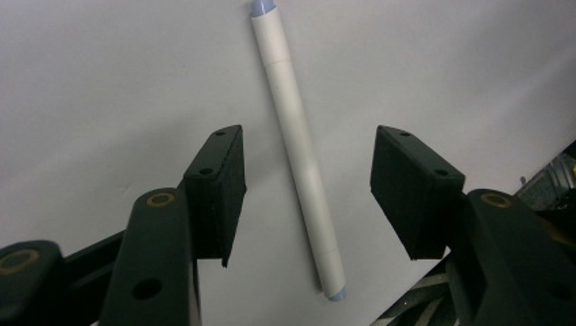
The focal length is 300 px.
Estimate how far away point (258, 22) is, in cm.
13.1
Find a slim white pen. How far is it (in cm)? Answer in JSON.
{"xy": [266, 23], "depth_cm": 13.0}
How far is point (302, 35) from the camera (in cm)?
14.4
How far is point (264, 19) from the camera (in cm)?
13.0
